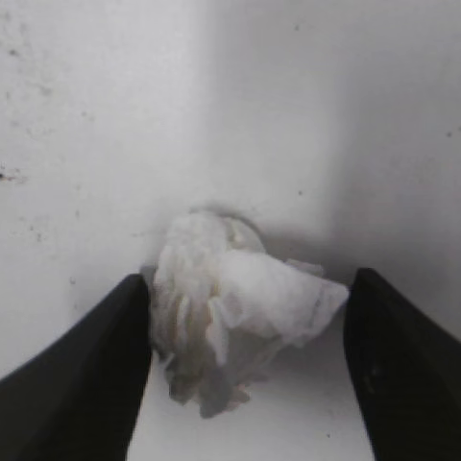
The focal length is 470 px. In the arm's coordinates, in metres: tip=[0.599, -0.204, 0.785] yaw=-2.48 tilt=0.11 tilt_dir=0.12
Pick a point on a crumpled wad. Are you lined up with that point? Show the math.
Crumpled wad: at (229, 307)
Where the gripper would land: (250, 311)
Error right in the picture ≈ -0.004 m
Error up in the picture ≈ 0.008 m
Picture right, in the arm's axes = (cos(yaw), sin(yaw)) = (cos(-2.48), sin(-2.48)) = (-0.789, -0.614)
Picture up, in the arm's axes = (-sin(yaw), cos(yaw)) = (0.614, -0.789)
Move = error right × picture right + error up × picture up = -0.004 × (-0.789, -0.614) + 0.008 × (0.614, -0.789) = (0.008, -0.004) m
Target = tip + move = (0.599, -0.204) + (0.008, -0.004) = (0.607, -0.208) m
Length of the move = √(0.008² + (-0.004)²) = 0.009 m
Lined up (within 0.02 m)? 0.009 < 0.02, so yes
